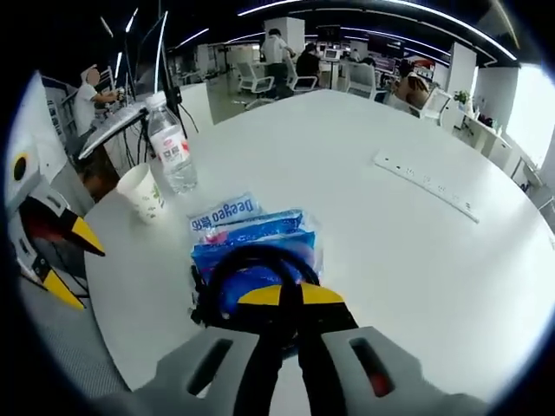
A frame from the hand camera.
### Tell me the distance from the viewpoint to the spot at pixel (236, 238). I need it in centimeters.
roughly 19.4 centimeters

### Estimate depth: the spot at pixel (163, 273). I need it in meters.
roughly 0.184 meters

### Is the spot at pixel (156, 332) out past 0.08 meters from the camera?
yep

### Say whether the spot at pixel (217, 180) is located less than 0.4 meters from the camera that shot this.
yep

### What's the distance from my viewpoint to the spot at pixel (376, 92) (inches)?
roughly 72.2 inches

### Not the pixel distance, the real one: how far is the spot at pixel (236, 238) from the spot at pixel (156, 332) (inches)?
roughly 6.2 inches

